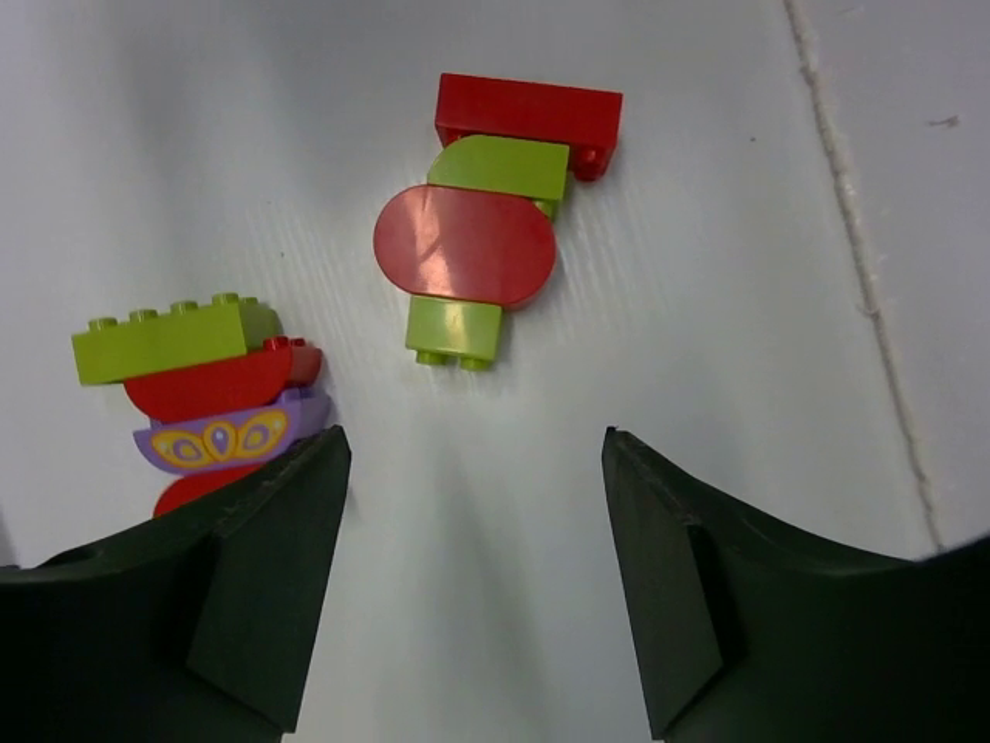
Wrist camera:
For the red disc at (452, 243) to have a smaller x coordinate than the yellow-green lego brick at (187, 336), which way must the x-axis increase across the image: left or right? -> Left.
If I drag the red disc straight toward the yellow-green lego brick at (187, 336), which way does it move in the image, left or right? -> Left.
